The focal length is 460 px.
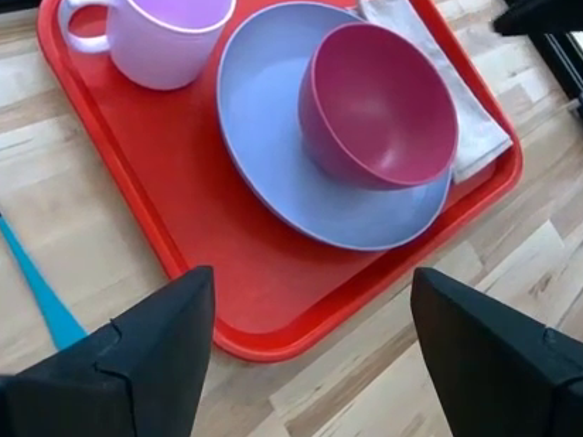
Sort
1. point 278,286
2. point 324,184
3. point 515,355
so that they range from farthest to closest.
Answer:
point 324,184, point 278,286, point 515,355

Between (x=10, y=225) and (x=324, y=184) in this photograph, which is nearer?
(x=10, y=225)

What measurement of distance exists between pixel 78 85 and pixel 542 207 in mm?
538

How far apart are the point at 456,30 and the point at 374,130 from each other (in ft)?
0.900

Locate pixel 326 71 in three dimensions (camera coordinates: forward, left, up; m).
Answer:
(0.399, -0.030, 0.129)

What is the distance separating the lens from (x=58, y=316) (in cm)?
30.7

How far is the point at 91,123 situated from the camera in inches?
13.05

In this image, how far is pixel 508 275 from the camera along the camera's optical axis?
1.689 feet

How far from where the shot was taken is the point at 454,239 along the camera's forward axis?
0.495m

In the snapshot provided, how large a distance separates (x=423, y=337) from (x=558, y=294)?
20.84 inches

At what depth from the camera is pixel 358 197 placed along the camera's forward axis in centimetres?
43.9

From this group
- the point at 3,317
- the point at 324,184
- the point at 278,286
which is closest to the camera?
the point at 3,317

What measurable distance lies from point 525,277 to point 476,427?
50.2 cm

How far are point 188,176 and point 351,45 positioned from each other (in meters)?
0.182

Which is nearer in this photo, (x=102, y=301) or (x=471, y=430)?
(x=471, y=430)

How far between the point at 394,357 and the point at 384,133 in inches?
8.19

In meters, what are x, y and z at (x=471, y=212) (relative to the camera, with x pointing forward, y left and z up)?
(0.488, -0.190, 0.006)

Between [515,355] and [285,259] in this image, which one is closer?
[515,355]

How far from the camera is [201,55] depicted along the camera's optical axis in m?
0.349

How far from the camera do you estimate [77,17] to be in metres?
0.364

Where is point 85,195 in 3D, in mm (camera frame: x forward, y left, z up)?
(338, 154, 17)

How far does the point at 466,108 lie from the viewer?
1.781ft

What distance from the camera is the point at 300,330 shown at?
372 mm
